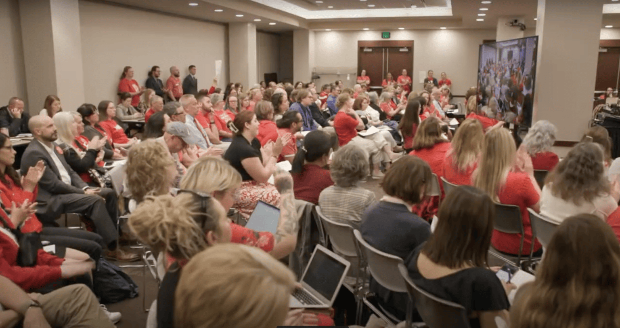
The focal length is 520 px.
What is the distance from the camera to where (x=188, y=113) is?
22.1ft

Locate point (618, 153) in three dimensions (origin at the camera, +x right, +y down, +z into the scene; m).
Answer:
(4.77, -0.16, 8.00)

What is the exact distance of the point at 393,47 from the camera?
19359 mm

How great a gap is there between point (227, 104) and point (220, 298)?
928 centimetres

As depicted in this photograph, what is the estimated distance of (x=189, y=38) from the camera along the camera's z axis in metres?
14.0

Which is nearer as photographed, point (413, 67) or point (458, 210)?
point (458, 210)

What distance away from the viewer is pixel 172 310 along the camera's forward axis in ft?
5.30

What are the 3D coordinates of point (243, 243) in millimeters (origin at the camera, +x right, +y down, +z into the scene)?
(-279, 330, 2158)

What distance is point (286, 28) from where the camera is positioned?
18.4 meters

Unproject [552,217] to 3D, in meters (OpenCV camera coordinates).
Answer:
(1.50, 0.33, 3.20)

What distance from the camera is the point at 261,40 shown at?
18.6 metres

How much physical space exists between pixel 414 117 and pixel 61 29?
605 cm

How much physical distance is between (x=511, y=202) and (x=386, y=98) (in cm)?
744

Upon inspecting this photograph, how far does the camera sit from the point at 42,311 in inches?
96.6

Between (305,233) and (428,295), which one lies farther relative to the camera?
(305,233)

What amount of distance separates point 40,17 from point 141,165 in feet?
22.1

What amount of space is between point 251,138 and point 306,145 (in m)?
0.76

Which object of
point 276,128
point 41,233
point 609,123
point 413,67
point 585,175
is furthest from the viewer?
point 413,67

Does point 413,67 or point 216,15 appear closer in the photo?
point 216,15

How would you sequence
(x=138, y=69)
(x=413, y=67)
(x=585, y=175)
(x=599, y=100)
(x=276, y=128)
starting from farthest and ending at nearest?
(x=413, y=67) → (x=599, y=100) → (x=138, y=69) → (x=276, y=128) → (x=585, y=175)

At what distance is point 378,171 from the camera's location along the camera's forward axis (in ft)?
26.1

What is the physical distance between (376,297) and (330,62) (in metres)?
17.7

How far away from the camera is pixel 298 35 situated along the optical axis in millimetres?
18812
